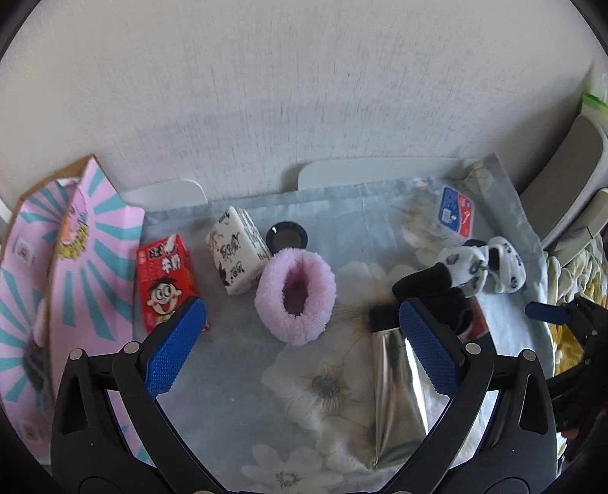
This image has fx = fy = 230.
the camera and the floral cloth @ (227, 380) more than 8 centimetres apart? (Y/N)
Y.
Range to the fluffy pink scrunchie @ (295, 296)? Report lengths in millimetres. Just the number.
172
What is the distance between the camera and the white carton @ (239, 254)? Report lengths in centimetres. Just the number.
17.9
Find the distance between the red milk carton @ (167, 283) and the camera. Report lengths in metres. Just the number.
0.166
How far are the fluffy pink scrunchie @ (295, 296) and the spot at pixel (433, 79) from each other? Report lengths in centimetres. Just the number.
22.7
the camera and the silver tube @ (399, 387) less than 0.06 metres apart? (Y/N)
N.
